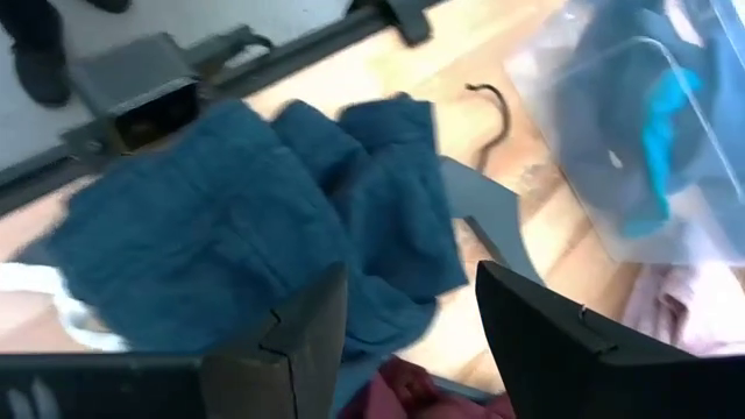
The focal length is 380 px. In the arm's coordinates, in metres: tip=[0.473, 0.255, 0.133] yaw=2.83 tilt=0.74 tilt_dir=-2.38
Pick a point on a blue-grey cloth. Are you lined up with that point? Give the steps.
Blue-grey cloth: pixel (213, 222)
Going straight down, the gripper lands at: (355, 286)
Error right in the image ~ -0.055 m
Error up in the image ~ 0.023 m
Image right, in the arm's axes = (cos(yaw), sin(yaw)) = (cos(2.83), sin(2.83)) = (-0.952, 0.307)
Image up, in the arm's axes = (-sin(yaw), cos(yaw)) = (-0.307, -0.952)
Move = error right * image right + error up * image up = -0.055 * (-0.952, 0.307) + 0.023 * (-0.307, -0.952) = (0.045, -0.039) m
New position = tip + move = (0.473, 0.255) + (0.045, -0.039) = (0.518, 0.216) m
Length of the move = sqrt(0.045**2 + (-0.039)**2) = 0.060 m
Lined up (within 0.02 m)? 0.060 >= 0.02, so no
